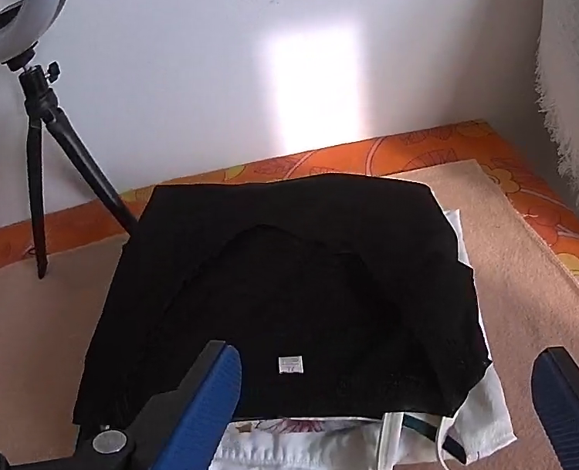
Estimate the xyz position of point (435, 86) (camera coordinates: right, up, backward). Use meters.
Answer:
(0.192, 0.201, -0.598)

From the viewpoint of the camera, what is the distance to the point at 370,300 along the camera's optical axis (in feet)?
0.96

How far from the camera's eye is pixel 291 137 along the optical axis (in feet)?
2.00

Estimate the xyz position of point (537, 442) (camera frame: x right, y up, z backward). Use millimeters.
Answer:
(157, -140, -260)

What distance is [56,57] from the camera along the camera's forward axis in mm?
475

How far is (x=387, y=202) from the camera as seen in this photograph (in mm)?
348

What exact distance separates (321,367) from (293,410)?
0.03 m

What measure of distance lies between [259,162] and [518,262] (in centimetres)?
34.5

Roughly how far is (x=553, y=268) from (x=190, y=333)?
316 millimetres

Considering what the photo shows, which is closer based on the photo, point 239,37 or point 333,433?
point 333,433

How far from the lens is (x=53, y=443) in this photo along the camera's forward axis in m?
0.32

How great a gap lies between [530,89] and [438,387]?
1.780ft

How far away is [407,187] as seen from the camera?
0.37 metres

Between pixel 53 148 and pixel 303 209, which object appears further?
pixel 53 148

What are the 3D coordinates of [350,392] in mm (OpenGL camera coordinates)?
(34, -94, -270)

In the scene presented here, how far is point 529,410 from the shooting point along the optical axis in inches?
11.02

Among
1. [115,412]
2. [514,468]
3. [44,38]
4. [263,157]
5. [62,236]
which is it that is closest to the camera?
[514,468]

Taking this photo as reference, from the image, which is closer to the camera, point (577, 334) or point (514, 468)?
point (514, 468)

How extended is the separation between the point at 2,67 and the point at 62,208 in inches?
8.11

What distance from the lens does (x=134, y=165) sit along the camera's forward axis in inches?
23.06

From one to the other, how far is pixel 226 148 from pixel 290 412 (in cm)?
40.2

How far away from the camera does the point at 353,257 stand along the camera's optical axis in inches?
12.26

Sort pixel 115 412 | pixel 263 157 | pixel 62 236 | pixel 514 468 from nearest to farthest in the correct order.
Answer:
pixel 514 468
pixel 115 412
pixel 62 236
pixel 263 157
